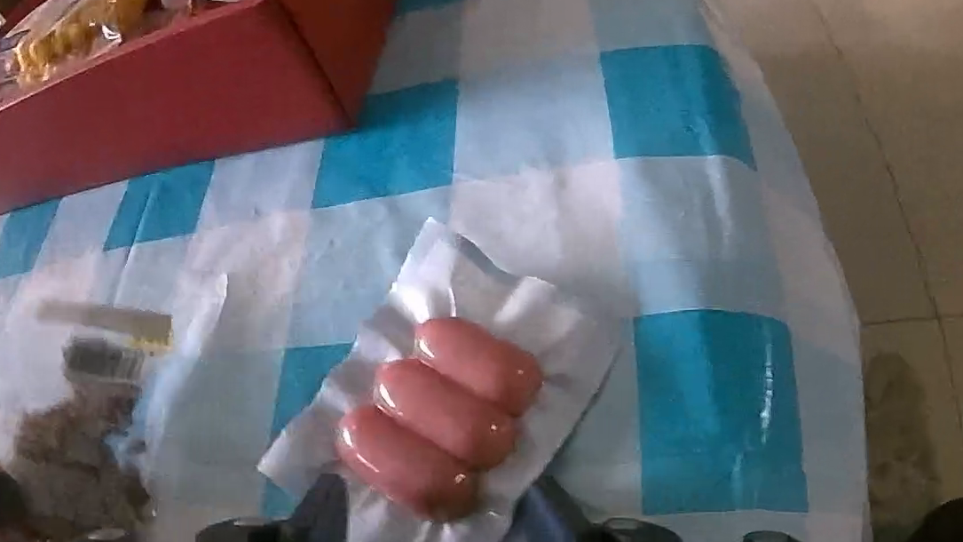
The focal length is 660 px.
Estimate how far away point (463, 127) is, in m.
0.232
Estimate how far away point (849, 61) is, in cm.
50.8
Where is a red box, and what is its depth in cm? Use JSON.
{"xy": [278, 67], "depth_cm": 22.1}
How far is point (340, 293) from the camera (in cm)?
21.4
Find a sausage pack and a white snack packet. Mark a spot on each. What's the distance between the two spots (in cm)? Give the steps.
Sausage pack: pixel (426, 351), depth: about 16.7 cm
White snack packet: pixel (445, 275), depth: about 18.1 cm
Difference in the image plane: about 2.1 cm
Depth difference = 18.1 - 16.7 = 1.4 cm
Distance = sqrt(difference in the image plane^2 + depth difference^2) = sqrt(2.1^2 + 1.4^2) = 2.5 cm
